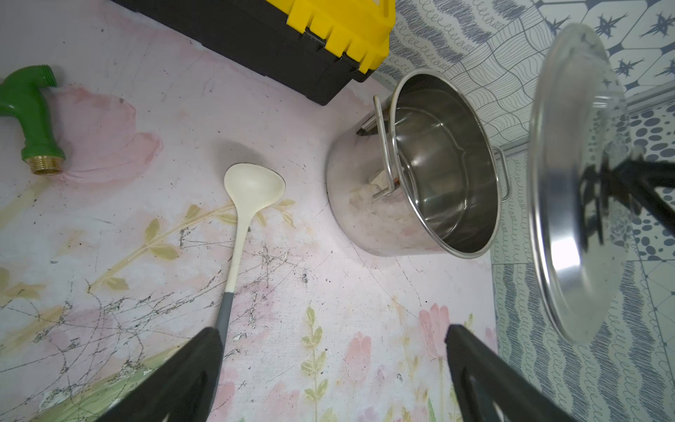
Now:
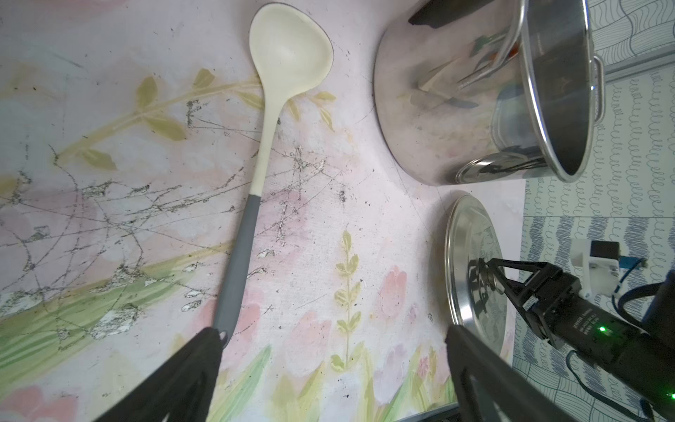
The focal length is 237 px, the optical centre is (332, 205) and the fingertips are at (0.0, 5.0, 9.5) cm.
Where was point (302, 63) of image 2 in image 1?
[265, 187]
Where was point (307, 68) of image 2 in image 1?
[269, 189]
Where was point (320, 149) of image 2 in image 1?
[283, 244]
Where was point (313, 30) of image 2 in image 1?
[269, 171]
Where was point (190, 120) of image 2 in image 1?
[182, 243]
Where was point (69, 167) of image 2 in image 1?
[97, 292]
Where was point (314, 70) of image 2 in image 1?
[275, 189]
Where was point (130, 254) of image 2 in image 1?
[134, 351]
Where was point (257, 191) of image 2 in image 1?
[230, 287]
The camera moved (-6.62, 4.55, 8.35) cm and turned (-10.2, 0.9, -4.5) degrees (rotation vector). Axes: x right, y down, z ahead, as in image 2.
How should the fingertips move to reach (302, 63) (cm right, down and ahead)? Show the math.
Match in image 1: (265, 187)
Lens distortion: small, but non-square pixels can throw off triangulation
Estimated depth ≈ 24.9 cm
Right of the camera ≈ -3.1 cm
Down from the camera ≈ -14.0 cm
Offset = (right, down, depth) - fingertips = (-3.1, -14.0, 24.9) - (0.0, 5.0, 9.5) = (-3.1, -19.0, 15.4) cm
Between the fingers? no
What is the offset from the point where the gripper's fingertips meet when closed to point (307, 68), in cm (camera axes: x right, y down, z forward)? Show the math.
Match in image 1: (269, 189)
Lens distortion: small, but non-square pixels can throw off triangulation
Estimated depth ≈ 25.1 cm
Right of the camera ≈ -2.6 cm
Down from the camera ≈ -13.6 cm
Offset = (right, down, depth) - fingertips = (-2.6, -13.6, 25.1) - (0.0, 5.0, 9.5) = (-2.6, -18.6, 15.6) cm
Between the fingers? no
